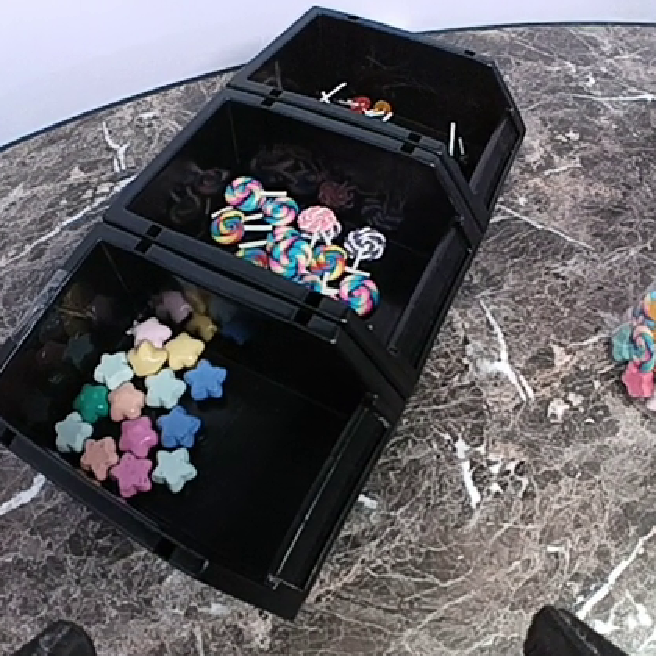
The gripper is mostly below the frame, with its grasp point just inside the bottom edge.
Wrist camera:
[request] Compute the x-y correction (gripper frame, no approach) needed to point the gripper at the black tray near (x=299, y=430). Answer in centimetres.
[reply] 0.4 centimetres left, 6.1 centimetres down.
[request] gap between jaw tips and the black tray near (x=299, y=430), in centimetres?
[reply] Around 19.9 centimetres.
